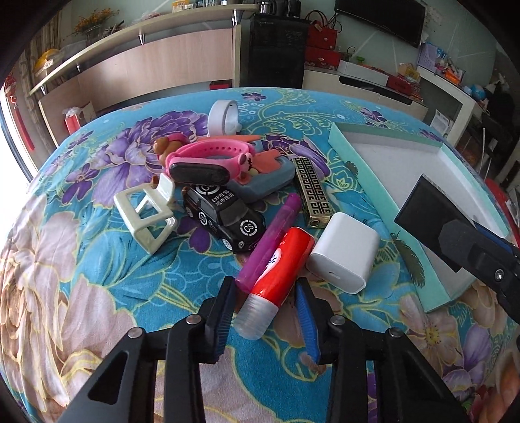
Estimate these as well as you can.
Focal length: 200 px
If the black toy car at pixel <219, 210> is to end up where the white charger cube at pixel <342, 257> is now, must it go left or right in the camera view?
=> right
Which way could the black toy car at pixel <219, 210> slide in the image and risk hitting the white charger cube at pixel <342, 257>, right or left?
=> right
